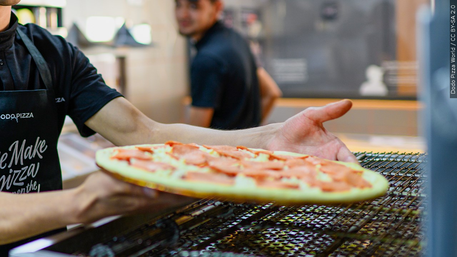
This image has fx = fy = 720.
the unbaked pizza at pixel x=242, y=173 distance from the pizza crust at pixel x=241, y=190	50 mm
the pizza crust at pixel x=241, y=190 z distance from camera	812 mm
length (the pizza crust at pixel x=241, y=190)	329 mm
